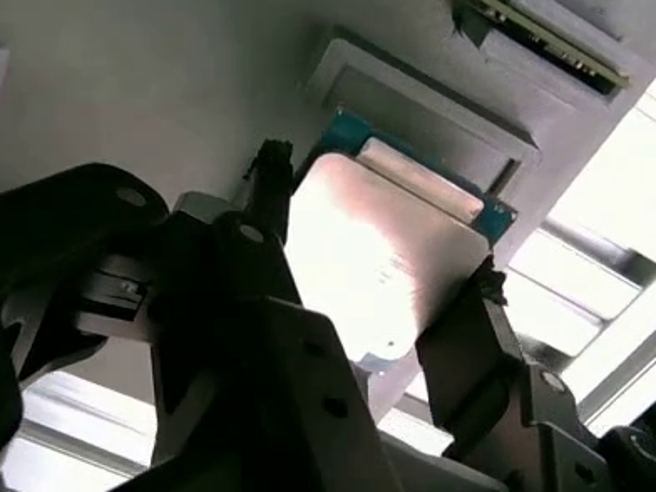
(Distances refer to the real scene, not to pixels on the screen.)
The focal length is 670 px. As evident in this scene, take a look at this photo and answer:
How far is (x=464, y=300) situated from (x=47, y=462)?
0.590ft

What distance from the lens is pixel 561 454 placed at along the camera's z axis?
3.66 inches

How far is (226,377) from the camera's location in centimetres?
8.6

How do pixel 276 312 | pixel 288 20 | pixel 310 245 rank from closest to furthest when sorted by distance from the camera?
pixel 276 312 → pixel 310 245 → pixel 288 20

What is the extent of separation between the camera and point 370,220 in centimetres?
13.6

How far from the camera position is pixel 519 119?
16.9cm

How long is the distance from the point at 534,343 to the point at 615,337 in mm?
25

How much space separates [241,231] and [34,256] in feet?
0.11

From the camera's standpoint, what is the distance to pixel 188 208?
0.386 feet

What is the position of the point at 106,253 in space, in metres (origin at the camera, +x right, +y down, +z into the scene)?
(-0.034, 0.001, 0.100)

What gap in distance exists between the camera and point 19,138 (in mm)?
173

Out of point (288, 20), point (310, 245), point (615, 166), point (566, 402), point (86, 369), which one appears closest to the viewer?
point (566, 402)

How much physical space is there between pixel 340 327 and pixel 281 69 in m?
0.06

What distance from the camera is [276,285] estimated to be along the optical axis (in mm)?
100

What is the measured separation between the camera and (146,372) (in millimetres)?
212

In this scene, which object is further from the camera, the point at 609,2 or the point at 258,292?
the point at 609,2

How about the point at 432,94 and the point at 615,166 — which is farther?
the point at 615,166

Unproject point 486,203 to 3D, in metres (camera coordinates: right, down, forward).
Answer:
(0.034, -0.009, 0.143)

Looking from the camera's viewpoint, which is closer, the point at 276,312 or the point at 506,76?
the point at 276,312

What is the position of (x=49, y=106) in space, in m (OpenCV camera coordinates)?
(-0.070, -0.035, 0.169)

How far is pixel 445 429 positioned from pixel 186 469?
7.5cm

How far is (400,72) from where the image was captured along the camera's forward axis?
0.15m

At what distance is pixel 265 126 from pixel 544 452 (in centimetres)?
10.8
